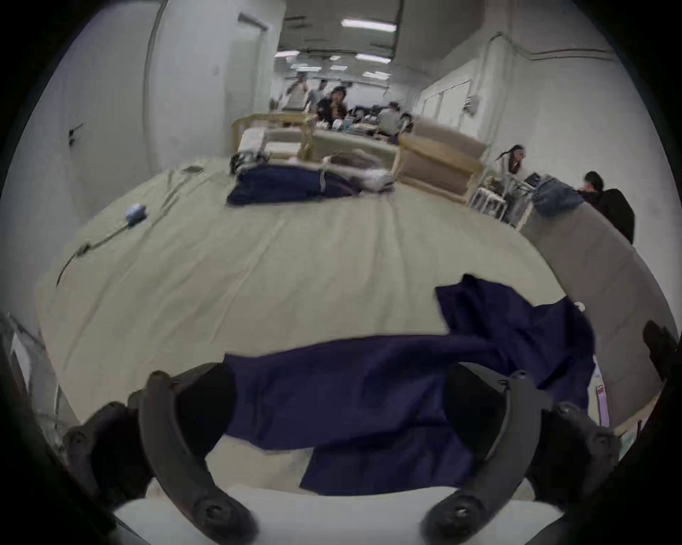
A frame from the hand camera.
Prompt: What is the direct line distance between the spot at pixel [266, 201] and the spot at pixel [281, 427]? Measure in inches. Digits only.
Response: 19.1

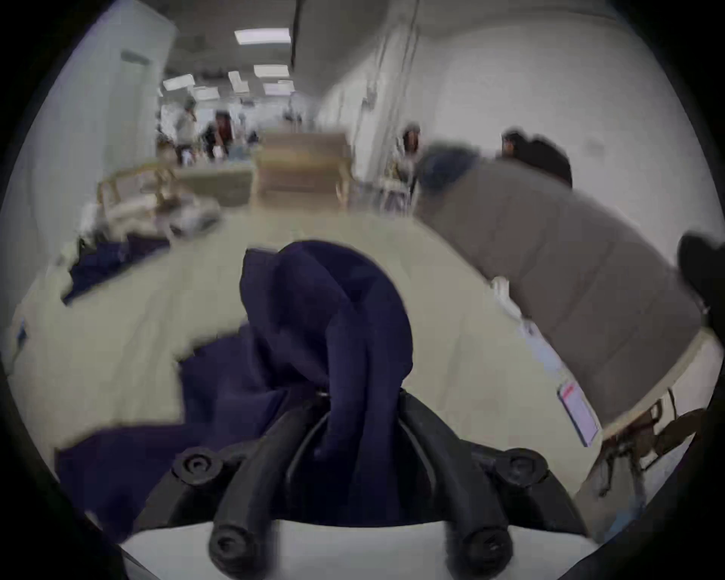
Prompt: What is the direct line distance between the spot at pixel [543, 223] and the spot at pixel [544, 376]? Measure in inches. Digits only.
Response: 14.3

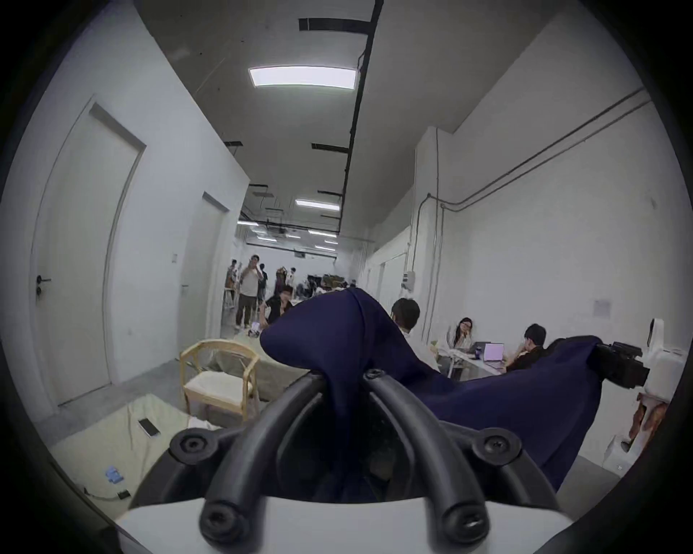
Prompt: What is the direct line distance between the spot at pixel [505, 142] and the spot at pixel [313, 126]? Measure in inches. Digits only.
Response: 174.6

